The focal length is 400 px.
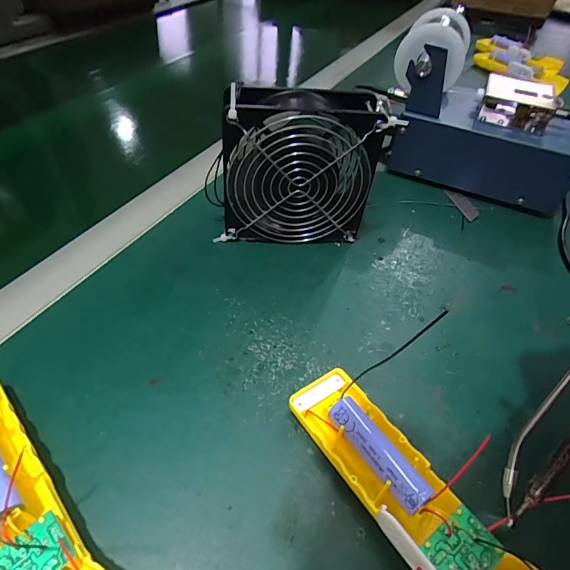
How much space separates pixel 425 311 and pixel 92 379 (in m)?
0.25

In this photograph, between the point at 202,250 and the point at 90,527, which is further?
the point at 202,250

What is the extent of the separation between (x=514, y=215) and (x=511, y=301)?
0.13 m

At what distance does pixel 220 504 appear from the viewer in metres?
0.22

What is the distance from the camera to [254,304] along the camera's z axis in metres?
0.31

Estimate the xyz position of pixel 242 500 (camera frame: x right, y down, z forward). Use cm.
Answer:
(-2.4, 12.0, 22.1)

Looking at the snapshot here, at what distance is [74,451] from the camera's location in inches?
9.03

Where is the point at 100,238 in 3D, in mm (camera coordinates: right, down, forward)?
(-157, -39, 338)

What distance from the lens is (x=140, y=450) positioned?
23.4cm

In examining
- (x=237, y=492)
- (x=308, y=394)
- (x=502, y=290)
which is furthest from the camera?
(x=502, y=290)

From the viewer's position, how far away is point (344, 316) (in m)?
0.32

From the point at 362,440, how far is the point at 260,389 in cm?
7.7

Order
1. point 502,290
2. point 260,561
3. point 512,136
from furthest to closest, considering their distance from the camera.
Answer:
point 512,136 > point 502,290 > point 260,561

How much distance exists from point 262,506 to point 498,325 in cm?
22.6

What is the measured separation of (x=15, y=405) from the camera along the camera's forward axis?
243 millimetres

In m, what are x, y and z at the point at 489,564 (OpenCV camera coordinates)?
(0.095, 0.130, 0.185)

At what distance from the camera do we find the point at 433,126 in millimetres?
401

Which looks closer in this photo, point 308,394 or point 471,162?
point 308,394

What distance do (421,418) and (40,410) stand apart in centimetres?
24.0

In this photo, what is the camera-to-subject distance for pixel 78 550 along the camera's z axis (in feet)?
0.59

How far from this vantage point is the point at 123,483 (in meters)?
0.22

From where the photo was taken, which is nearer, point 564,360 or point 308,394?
point 308,394

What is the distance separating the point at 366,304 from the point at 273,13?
109.3cm
